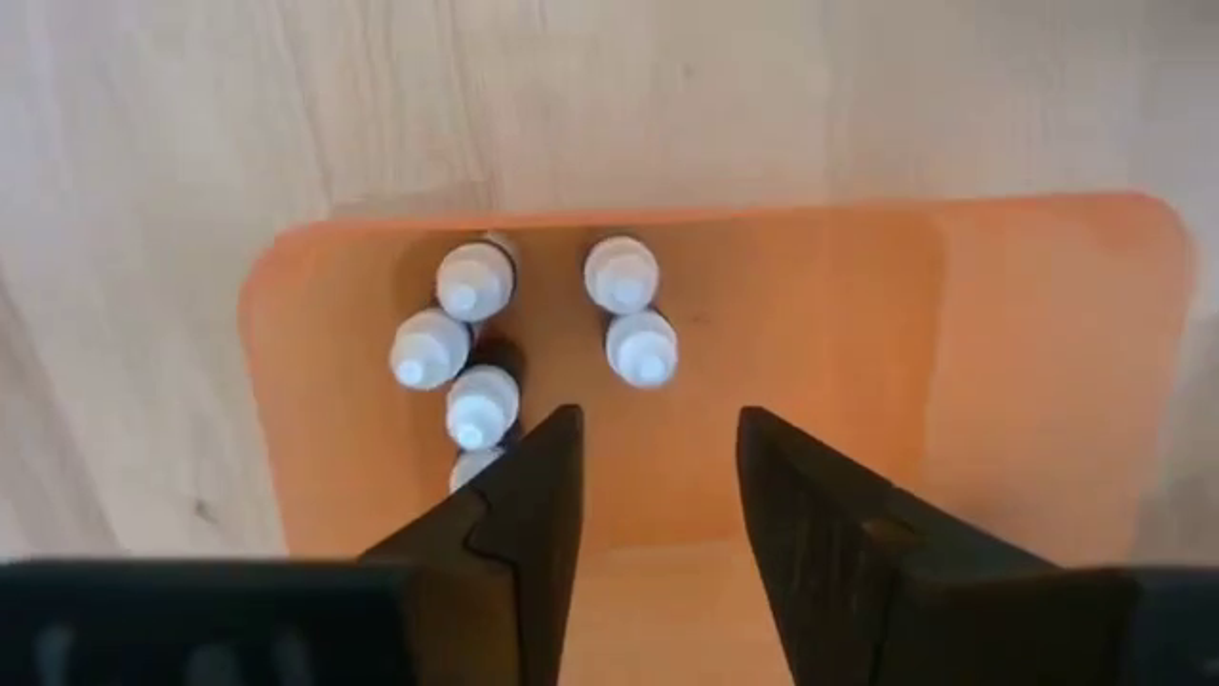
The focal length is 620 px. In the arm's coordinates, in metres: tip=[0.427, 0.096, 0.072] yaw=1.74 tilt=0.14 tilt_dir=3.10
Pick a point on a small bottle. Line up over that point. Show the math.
Small bottle: pixel (619, 263)
Spot straight below the gripper: (647, 382)
Gap right in the picture: about -0.007 m
Gap up in the picture: about 0.028 m
Picture right, in the arm's axes = (cos(yaw), sin(yaw)) = (cos(1.74), sin(1.74)) = (-0.168, 0.986)
Picture up, in the arm's axes = (-sin(yaw), cos(yaw)) = (-0.986, -0.168)
Move = gap right * picture right + gap up * picture up = -0.007 * (-0.168, 0.986) + 0.028 * (-0.986, -0.168) = (-0.026, -0.012) m
New position = tip + move = (0.427, 0.096) + (-0.026, -0.012) = (0.401, 0.084) m
Distance to move = sqrt((-0.026)^2 + (-0.012)^2) = 0.029 m
Lined up before the move (within 0.02 m)? 0.029 >= 0.02, so no
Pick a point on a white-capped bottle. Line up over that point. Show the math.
White-capped bottle: pixel (477, 275)
Spot straight below the gripper: (647, 382)
Gap right in the picture: about -0.039 m
Gap up in the picture: about 0.026 m
Picture right, in the arm's axes = (cos(yaw), sin(yaw)) = (cos(1.74), sin(1.74)) = (-0.168, 0.986)
Picture up, in the arm's axes = (-sin(yaw), cos(yaw)) = (-0.986, -0.168)
Move = gap right * picture right + gap up * picture up = -0.039 * (-0.168, 0.986) + 0.026 * (-0.986, -0.168) = (-0.019, -0.043) m
New position = tip + move = (0.427, 0.096) + (-0.019, -0.043) = (0.408, 0.053) m
Distance to move = sqrt((-0.019)^2 + (-0.043)^2) = 0.047 m
Lined up before the move (within 0.02 m)? 0.047 >= 0.02, so no
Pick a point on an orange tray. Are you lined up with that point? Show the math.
Orange tray: pixel (949, 332)
Spot straight below the gripper: (647, 382)
Gap right in the picture: about 0.098 m
Gap up in the picture: about 0.004 m
Picture right, in the arm's axes = (cos(yaw), sin(yaw)) = (cos(1.74), sin(1.74)) = (-0.168, 0.986)
Picture up, in the arm's axes = (-sin(yaw), cos(yaw)) = (-0.986, -0.168)
Move = gap right * picture right + gap up * picture up = 0.098 * (-0.168, 0.986) + 0.004 * (-0.986, -0.168) = (-0.020, 0.096) m
New position = tip + move = (0.427, 0.096) + (-0.020, 0.096) = (0.407, 0.192) m
Distance to move = sqrt((-0.020)^2 + 0.096^2) = 0.098 m
Lined up (within 0.02 m)? 0.098 >= 0.02, so no
